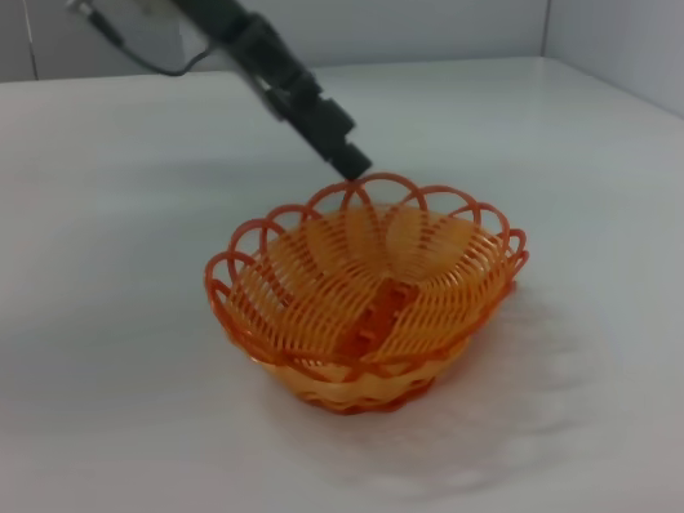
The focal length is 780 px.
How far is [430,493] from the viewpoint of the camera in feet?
0.924

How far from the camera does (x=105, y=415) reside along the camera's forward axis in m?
0.319

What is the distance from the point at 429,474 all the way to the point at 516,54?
71.6 centimetres

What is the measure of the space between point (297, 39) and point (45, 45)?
1.192 ft

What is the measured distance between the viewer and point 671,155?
60.6 centimetres

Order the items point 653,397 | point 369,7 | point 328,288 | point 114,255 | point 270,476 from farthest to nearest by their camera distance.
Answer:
1. point 369,7
2. point 114,255
3. point 328,288
4. point 653,397
5. point 270,476

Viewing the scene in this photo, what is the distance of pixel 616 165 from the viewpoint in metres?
0.583

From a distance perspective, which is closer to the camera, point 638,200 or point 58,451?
point 58,451

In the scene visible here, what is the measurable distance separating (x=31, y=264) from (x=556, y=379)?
28.3 cm

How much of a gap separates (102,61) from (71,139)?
0.434m

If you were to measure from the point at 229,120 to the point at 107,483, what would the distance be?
0.436 m

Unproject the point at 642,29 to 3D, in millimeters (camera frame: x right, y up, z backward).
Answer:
(282, 214, -739)

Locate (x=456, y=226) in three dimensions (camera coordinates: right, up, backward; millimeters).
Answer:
(57, 15, -391)

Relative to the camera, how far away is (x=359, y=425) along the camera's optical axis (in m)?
0.314

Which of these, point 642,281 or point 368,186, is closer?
point 642,281

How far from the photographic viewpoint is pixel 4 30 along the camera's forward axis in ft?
3.326

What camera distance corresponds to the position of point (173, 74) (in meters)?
0.800

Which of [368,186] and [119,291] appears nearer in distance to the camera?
[119,291]

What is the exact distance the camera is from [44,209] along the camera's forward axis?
19.66 inches

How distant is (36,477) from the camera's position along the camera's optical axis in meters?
0.287

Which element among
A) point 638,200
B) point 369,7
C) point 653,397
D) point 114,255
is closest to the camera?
point 653,397

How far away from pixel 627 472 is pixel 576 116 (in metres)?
0.462

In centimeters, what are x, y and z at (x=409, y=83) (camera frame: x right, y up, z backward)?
(6.9, 17.6, -79.2)
